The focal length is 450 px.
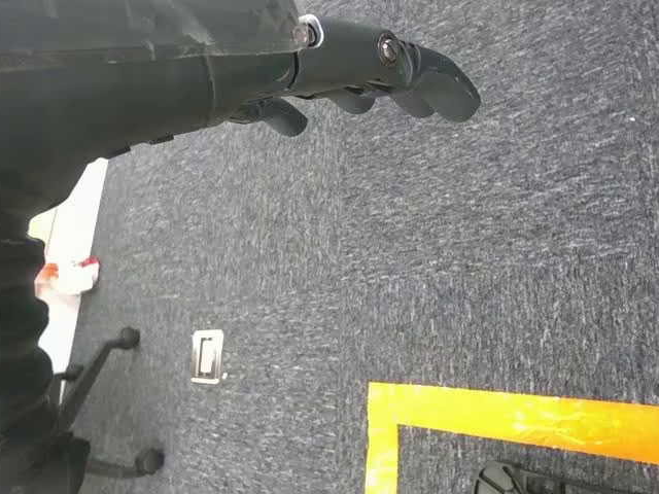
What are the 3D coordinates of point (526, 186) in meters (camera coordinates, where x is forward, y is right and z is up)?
(0.632, 0.291, 0.089)

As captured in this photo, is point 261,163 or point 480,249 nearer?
point 480,249

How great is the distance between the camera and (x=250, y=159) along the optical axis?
4.011 ft

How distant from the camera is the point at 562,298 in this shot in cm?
56.4

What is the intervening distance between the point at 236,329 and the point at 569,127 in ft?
2.81

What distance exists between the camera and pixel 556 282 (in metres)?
0.57

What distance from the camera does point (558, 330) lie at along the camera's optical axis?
559mm

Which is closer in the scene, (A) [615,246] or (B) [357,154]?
(A) [615,246]

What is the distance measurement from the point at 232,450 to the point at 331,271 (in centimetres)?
50.3

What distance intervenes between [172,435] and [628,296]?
1192 mm

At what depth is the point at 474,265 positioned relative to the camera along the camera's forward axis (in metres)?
0.67

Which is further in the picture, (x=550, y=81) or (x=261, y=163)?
(x=261, y=163)

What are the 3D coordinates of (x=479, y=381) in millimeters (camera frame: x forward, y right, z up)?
(628, 218, -196)

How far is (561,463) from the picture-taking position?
1.725 ft

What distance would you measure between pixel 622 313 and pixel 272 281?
0.72m

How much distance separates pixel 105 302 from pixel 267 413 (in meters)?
1.13

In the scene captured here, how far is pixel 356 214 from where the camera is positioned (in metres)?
0.88

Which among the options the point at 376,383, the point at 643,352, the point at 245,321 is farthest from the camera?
the point at 245,321

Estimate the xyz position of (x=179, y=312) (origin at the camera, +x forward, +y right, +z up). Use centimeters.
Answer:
(135.5, -44.2, -19.5)

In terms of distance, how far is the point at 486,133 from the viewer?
0.70 metres

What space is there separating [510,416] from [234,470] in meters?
0.70

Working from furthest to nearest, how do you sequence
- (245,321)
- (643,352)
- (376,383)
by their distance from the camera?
(245,321)
(376,383)
(643,352)

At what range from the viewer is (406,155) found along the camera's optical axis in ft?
2.67
